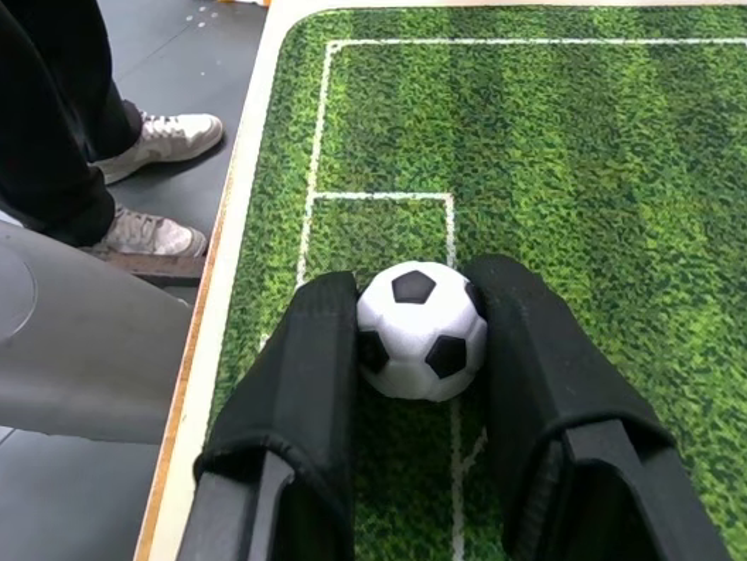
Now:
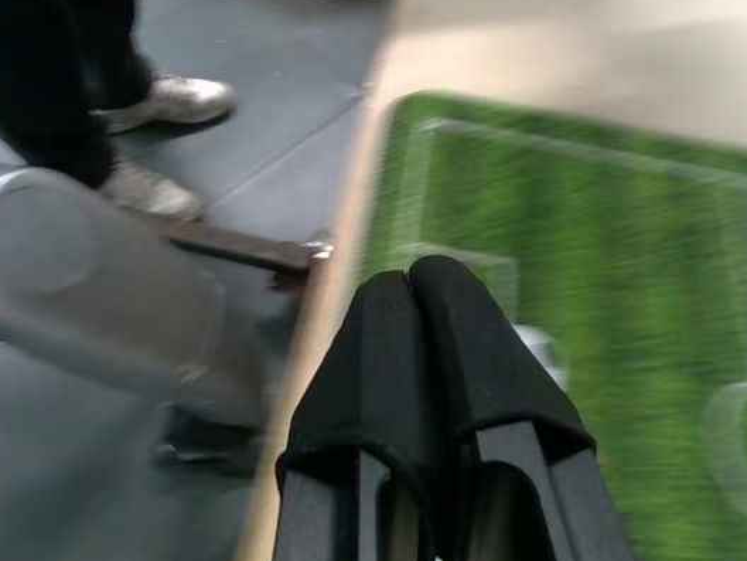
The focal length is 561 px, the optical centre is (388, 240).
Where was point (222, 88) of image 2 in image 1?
[209, 120]
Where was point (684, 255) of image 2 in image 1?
[686, 150]
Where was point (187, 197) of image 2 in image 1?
[190, 234]
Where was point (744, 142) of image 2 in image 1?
[746, 1]
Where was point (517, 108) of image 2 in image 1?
[438, 12]
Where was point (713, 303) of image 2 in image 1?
[738, 204]
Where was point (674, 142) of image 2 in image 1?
[651, 17]
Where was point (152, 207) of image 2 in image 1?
[156, 250]
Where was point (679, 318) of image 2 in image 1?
[693, 231]
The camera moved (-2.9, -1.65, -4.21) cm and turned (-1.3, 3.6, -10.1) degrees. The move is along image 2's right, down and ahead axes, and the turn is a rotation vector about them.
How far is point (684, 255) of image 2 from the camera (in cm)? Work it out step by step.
In image 1: (686, 150)
Lens distortion: small
Without the rotation = (686, 150) rotated by (1.3, -3.6, 10.1) degrees = (655, 189)
Shift in y = 189 − 255 = -66 px
Pixels from centre = 189 − 240 = -51 px
Depth = (focal length × move down − pixels from centre × move ahead) ÷ shift = (561 × (-1.65) − (-51) × (-4.21)) ÷ (-66) = (-925.65 − 214.71) ÷ (-66) = -1140.36 ÷ (-66) = 17.3 cm
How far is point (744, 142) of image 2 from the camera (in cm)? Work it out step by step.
In image 1: (746, 1)
Lens distortion: small
Without the rotation = (746, 1) rotated by (1.3, -3.6, 10.1) degrees = (737, 57)
Shift in y = 57 − 142 = -85 px
Pixels from centre = 57 − 240 = -183 px
Depth = (focal length × move down − pixels from centre × move ahead) ÷ shift = (561 × (-1.65) − (-183) × (-4.21)) ÷ (-85) = (-925.65 − 770.43) ÷ (-85) = -1696.08 ÷ (-85) = 20.0 cm
